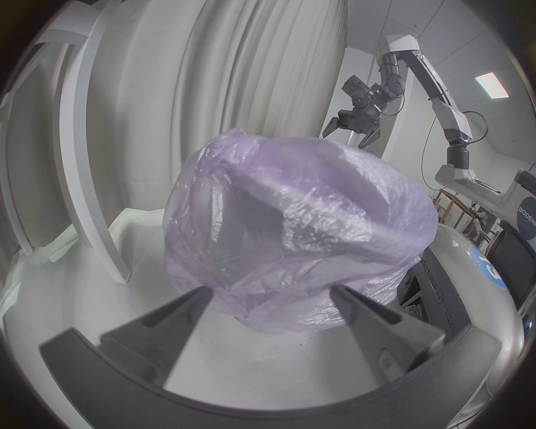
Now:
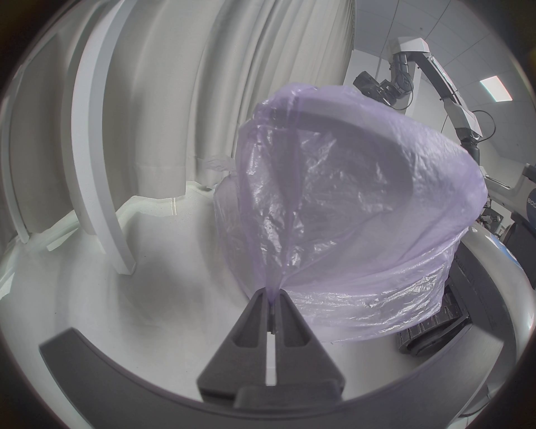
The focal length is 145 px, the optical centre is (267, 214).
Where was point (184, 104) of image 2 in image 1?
[165, 123]
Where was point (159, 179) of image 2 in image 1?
[147, 193]
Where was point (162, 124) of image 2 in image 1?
[146, 143]
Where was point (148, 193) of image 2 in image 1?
[139, 206]
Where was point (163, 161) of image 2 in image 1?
[150, 176]
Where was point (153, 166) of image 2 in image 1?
[141, 181]
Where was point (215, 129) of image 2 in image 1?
[198, 142]
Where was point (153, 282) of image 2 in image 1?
[144, 288]
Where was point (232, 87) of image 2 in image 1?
[213, 100]
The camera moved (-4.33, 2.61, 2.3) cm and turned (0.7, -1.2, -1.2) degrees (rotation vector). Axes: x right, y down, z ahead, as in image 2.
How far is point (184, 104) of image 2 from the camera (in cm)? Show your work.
Same point in image 1: (165, 123)
Lens distortion: too large to triangulate
Depth ≈ 22.9 cm
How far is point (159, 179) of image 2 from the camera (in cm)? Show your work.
Same point in image 1: (147, 193)
Lens distortion: too large to triangulate
Depth ≈ 28.4 cm
